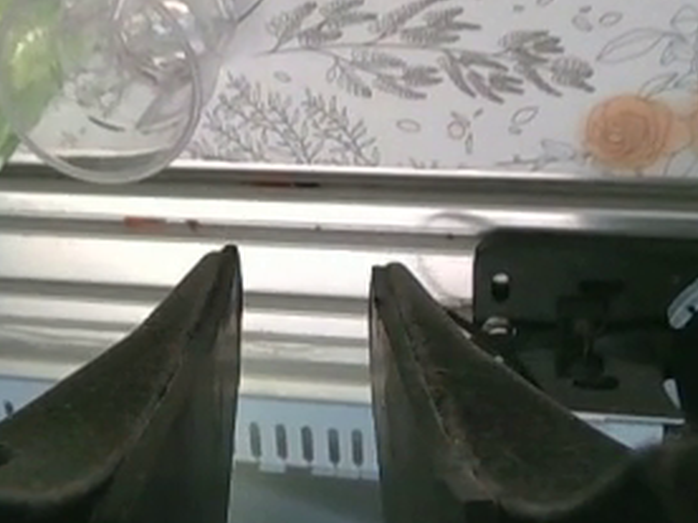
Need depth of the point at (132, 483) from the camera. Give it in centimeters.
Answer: 6.8 cm from the camera.
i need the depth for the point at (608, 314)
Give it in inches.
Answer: Maybe 14.3 in.
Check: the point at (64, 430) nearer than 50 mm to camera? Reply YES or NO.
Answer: NO.
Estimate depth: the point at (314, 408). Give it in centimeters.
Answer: It's 41.2 cm away.
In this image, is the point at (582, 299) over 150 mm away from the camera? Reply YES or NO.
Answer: YES.
